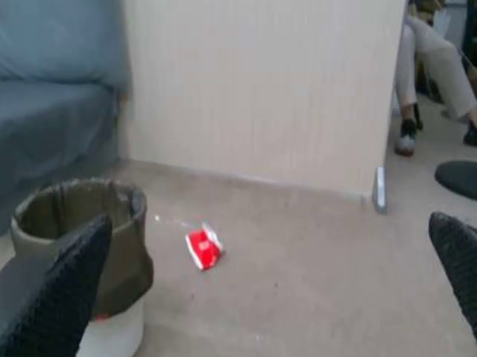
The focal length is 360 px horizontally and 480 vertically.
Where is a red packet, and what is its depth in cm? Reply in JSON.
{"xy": [204, 245], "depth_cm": 113.0}
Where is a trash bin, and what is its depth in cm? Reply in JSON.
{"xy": [63, 206], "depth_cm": 79.7}
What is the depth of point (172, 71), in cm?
158.4
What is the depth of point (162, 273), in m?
1.05
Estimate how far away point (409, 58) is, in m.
2.08
